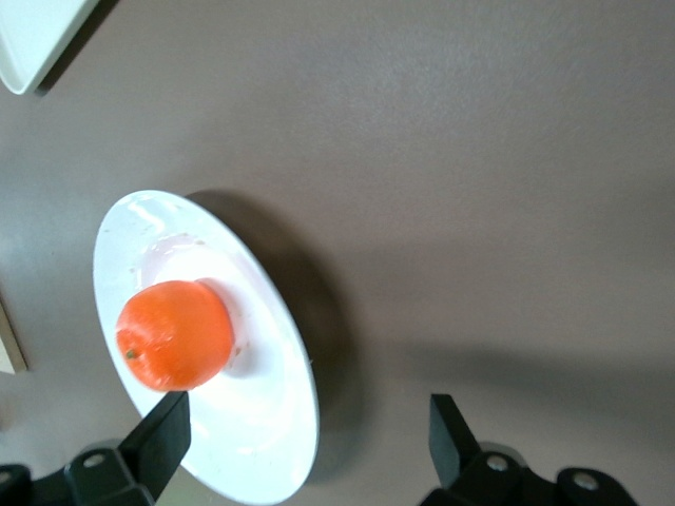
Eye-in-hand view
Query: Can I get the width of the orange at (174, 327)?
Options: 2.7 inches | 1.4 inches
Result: 2.7 inches
